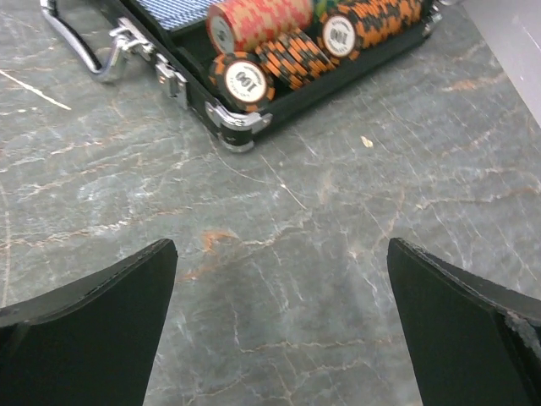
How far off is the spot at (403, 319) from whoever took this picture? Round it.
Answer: Maybe 5 in.
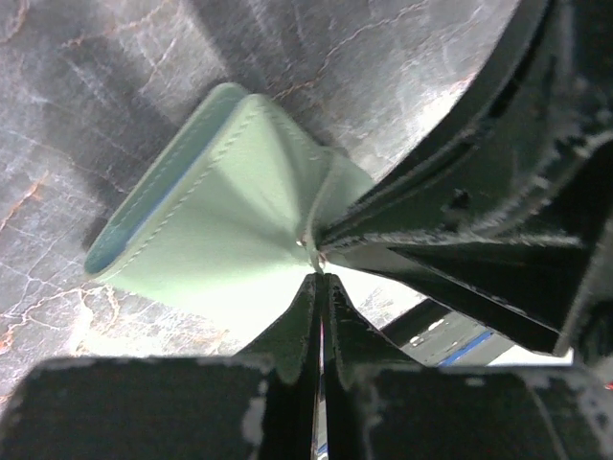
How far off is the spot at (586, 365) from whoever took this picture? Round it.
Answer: Maybe 3 in.
